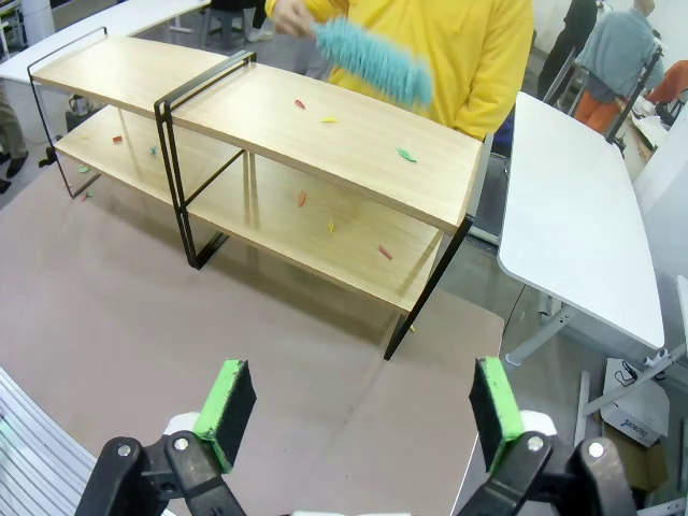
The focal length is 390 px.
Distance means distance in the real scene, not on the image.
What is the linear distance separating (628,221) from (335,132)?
1132mm

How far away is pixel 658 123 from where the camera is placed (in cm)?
181.9

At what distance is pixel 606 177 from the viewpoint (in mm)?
1244

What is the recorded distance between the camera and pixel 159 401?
1.764ft

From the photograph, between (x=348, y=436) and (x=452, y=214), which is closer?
(x=452, y=214)

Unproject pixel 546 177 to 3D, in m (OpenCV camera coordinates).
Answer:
(0.631, -0.282, 1.119)

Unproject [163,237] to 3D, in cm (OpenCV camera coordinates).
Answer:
(-38.7, -6.1, 75.2)

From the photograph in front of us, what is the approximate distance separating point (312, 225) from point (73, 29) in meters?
1.675

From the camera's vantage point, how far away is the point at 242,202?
2.105ft

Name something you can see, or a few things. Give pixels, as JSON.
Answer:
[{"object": "duster", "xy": [371, 59]}]

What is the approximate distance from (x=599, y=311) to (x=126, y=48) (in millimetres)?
1176

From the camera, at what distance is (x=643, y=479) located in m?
1.246

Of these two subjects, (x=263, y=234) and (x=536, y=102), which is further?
(x=536, y=102)

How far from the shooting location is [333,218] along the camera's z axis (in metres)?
0.650

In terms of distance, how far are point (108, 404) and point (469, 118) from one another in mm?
802

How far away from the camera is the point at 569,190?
109.9 centimetres

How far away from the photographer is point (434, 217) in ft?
1.327
